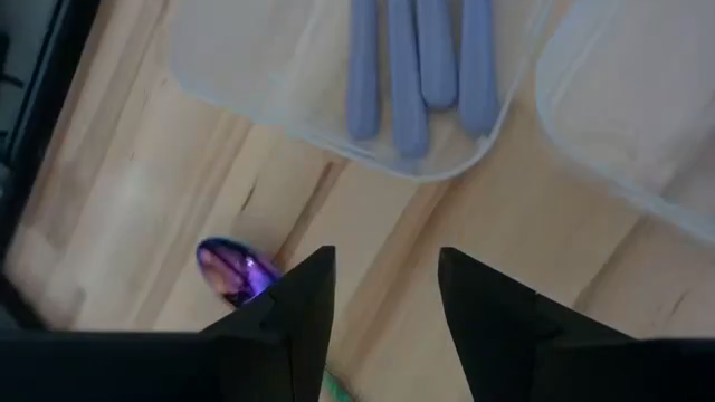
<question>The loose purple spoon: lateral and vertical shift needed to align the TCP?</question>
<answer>Left: 8.6 cm, down: 5.4 cm.</answer>
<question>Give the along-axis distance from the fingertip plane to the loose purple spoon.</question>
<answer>About 9.3 cm.</answer>
